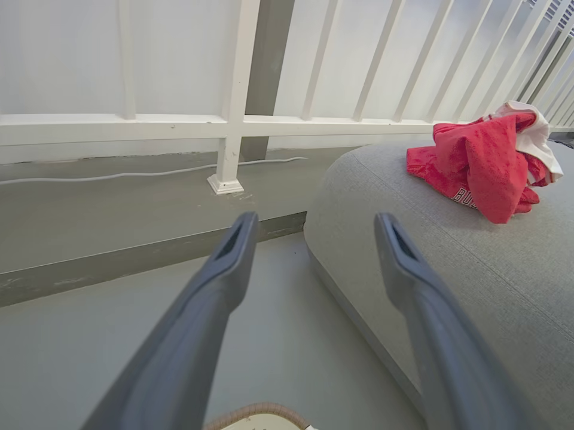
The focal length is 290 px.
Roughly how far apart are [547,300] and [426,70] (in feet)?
3.225

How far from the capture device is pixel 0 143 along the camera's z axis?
461mm

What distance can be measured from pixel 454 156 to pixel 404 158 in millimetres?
115

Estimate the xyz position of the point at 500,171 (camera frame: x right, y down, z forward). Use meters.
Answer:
(0.255, -0.052, 0.326)

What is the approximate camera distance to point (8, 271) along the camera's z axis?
0.465 metres

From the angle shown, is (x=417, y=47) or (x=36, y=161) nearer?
(x=36, y=161)

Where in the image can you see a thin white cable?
[89,179]

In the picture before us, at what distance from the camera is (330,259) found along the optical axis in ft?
1.787

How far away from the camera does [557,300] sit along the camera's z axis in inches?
11.84

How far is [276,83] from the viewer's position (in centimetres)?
85.3

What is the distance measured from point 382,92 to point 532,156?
2.625 ft

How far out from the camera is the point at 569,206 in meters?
0.435

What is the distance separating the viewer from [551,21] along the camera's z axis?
1.083 metres

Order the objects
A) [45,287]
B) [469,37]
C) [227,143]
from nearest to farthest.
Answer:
[45,287] < [227,143] < [469,37]

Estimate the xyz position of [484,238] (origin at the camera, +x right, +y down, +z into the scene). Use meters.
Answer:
(0.257, 0.031, 0.361)

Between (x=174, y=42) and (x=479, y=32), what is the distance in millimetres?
1076

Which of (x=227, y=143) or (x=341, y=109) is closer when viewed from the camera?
(x=227, y=143)

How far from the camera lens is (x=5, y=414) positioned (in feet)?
1.272
